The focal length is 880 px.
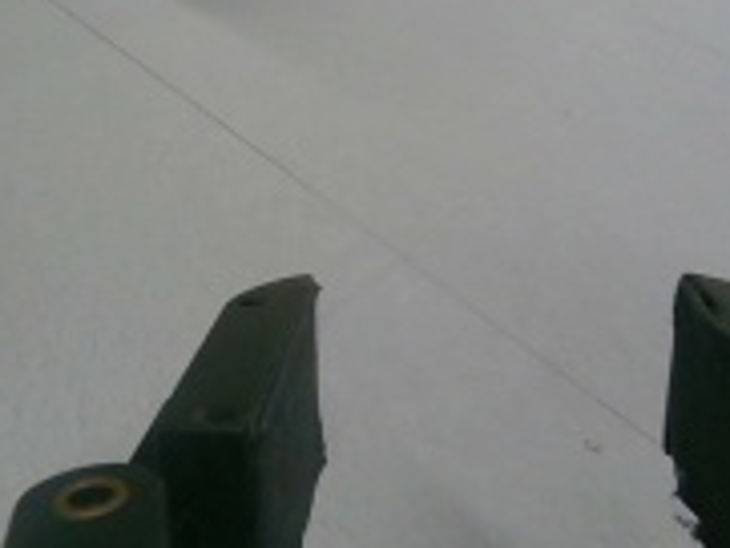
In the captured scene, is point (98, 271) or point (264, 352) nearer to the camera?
point (264, 352)

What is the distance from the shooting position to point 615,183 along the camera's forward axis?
194mm

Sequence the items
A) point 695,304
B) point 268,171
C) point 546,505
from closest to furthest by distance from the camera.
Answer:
point 695,304 → point 546,505 → point 268,171

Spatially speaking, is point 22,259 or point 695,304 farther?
point 22,259

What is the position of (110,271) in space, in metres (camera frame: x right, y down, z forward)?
(-0.051, 0.000, 0.182)

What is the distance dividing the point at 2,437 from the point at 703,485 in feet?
0.395

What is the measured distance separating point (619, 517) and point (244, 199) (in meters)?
0.103

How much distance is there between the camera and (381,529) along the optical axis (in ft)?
0.469

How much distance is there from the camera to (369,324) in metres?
0.171

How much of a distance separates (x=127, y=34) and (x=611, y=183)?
5.20 inches

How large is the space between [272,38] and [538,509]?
0.477 ft

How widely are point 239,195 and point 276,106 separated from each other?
0.031m

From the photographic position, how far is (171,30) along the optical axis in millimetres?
238

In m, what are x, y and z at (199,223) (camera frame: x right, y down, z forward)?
(-0.035, -0.011, 0.190)

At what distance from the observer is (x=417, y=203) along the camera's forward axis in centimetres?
19.2

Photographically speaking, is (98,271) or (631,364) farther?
(98,271)

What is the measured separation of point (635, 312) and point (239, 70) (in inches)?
4.59

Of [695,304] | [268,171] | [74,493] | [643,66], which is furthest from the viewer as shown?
[643,66]

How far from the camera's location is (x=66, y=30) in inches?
9.42

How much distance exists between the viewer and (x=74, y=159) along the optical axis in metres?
0.205

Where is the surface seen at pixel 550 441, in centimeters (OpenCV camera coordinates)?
(3.3, 2.9, 15.2)

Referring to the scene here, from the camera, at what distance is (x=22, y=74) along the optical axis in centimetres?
22.7

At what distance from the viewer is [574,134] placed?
0.205 m
